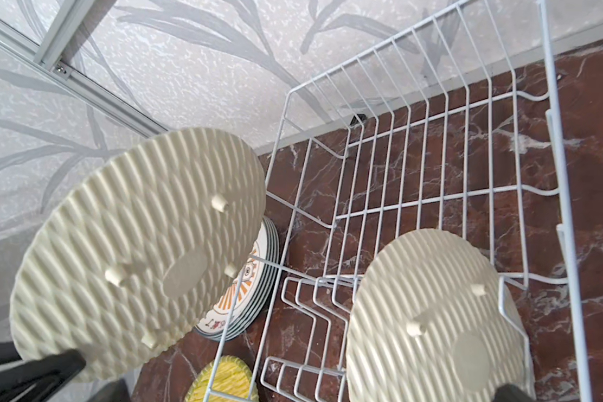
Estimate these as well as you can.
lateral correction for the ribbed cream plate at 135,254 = Left
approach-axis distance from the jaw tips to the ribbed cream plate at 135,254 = 102 mm
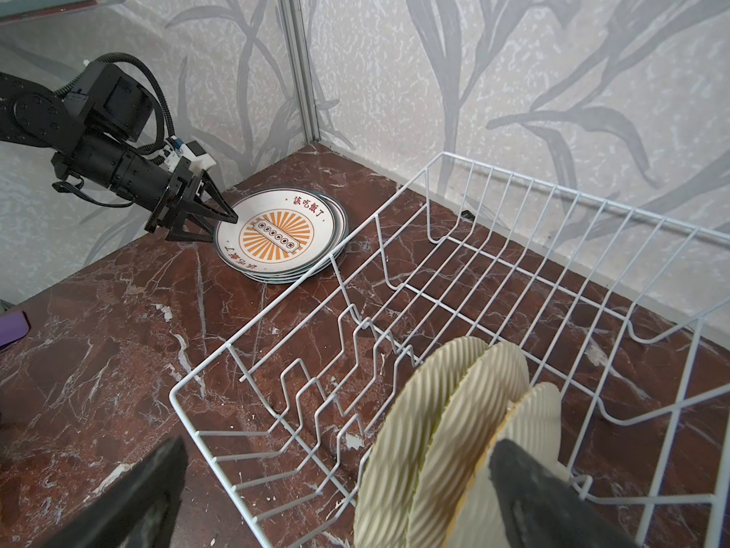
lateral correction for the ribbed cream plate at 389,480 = Right
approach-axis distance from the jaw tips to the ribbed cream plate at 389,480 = 51 mm
